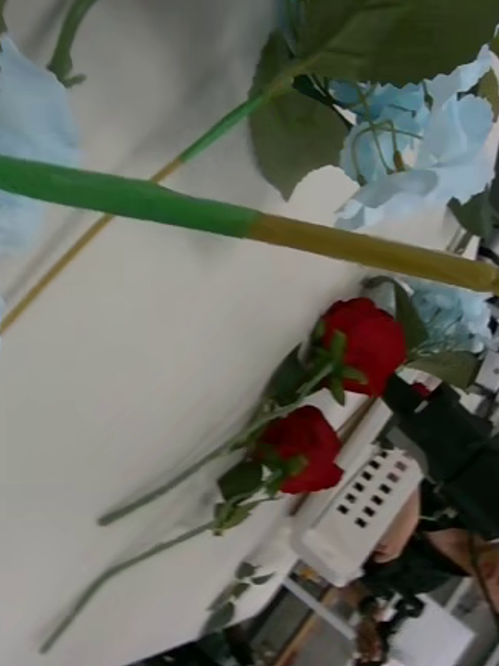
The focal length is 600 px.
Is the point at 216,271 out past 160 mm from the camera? Yes
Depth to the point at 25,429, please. 279 mm
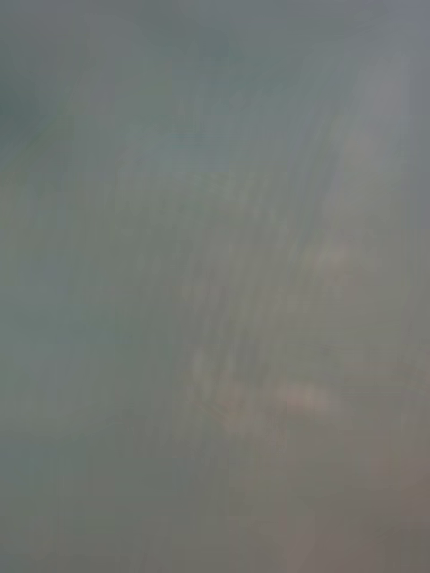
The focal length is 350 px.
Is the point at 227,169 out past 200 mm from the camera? Yes
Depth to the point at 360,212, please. 378 mm
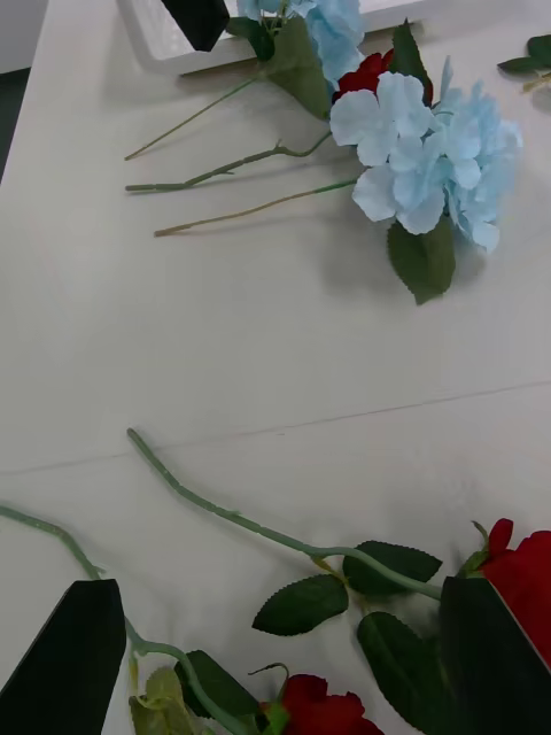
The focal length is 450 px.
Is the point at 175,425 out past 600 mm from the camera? No
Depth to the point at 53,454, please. 344 mm
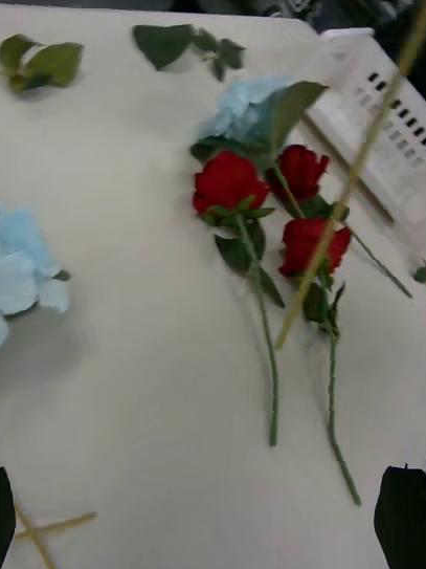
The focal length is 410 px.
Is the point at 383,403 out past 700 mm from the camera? No
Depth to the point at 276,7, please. 2140 mm
